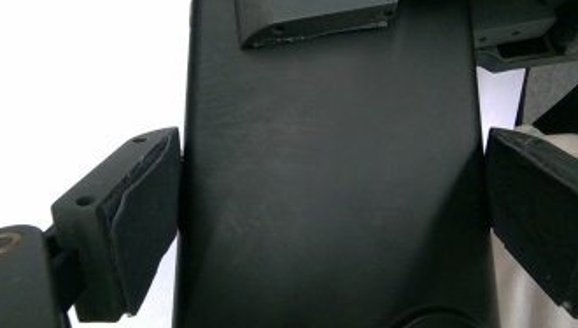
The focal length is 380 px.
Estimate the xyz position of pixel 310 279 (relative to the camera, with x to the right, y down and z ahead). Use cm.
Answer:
(0.5, 2.4, 8.2)

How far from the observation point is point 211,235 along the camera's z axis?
0.276ft

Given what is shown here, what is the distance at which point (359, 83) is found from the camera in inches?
3.52

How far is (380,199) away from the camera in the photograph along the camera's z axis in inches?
3.32

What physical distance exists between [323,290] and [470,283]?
0.109 feet

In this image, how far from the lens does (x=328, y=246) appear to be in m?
0.083

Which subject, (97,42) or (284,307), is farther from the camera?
(97,42)

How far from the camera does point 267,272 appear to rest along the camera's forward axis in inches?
3.22

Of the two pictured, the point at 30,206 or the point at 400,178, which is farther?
the point at 30,206

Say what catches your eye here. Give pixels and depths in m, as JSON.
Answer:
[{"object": "plate", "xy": [331, 167], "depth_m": 0.086}]

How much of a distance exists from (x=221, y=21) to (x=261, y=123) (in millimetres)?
29

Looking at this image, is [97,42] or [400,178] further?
[97,42]

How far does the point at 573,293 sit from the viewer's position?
0.205ft

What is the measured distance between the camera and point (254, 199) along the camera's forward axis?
0.085 metres

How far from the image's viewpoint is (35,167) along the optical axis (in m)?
0.192

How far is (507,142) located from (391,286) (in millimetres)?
40

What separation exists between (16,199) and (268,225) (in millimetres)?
162

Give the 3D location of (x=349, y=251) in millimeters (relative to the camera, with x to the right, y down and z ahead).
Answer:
(13, 19, 83)
